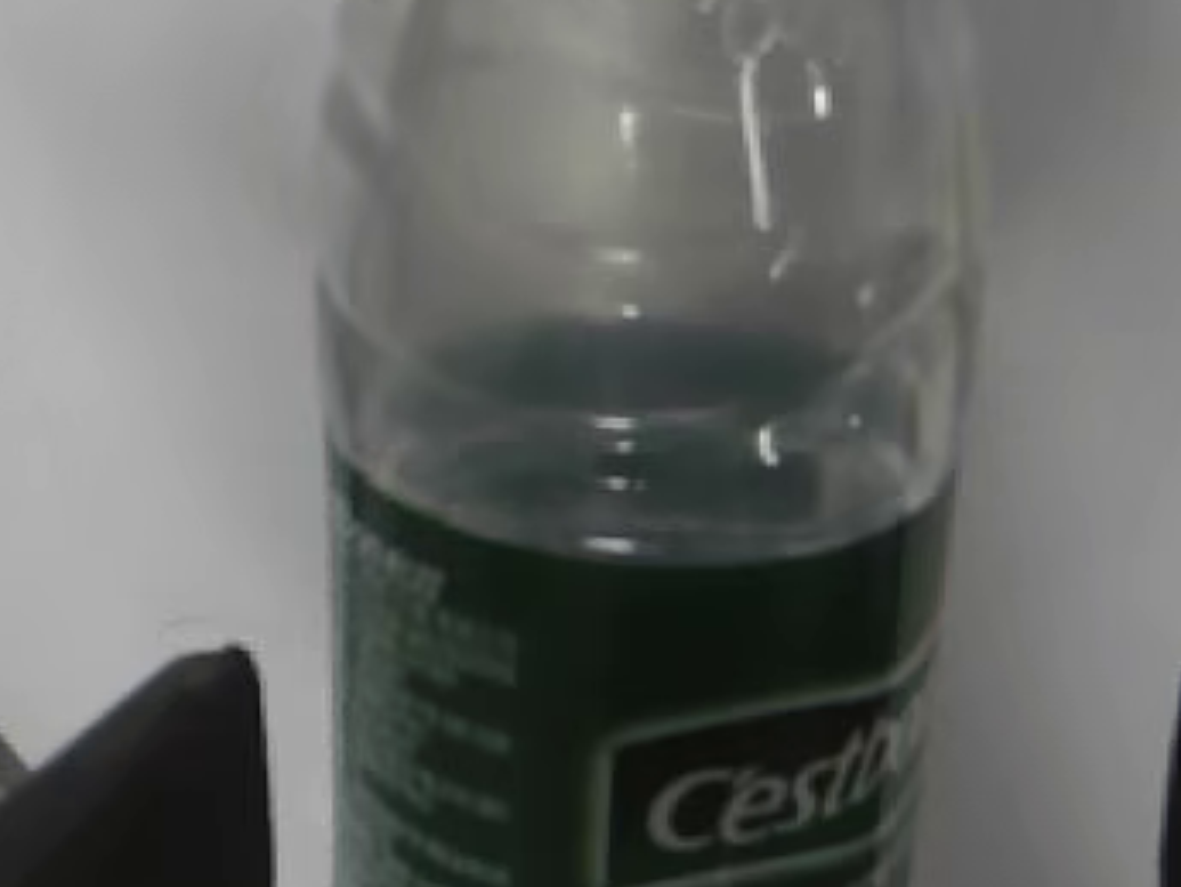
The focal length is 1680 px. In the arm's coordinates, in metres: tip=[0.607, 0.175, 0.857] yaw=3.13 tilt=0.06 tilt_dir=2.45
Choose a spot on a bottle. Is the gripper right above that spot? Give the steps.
Bottle: at (652, 162)
Where the gripper would land: (702, 651)
Offset right in the image: about -0.003 m
Offset up in the image: about 0.024 m
Image right, in the arm's axes = (cos(yaw), sin(yaw)) = (cos(3.13), sin(3.13)) = (-1.000, 0.012)
Image up, in the arm's axes = (-sin(yaw), cos(yaw)) = (-0.012, -1.000)
Move = offset right * image right + offset up * image up = -0.003 * (-1.000, 0.012) + 0.024 * (-0.012, -1.000) = (0.003, -0.024) m
Goal = tip + move = (0.607, 0.175) + (0.003, -0.024) = (0.610, 0.151) m
Length of the move = sqrt(0.003^2 + (-0.024)^2) = 0.024 m
Lined up (within 0.02 m)? 0.024 >= 0.02, so no
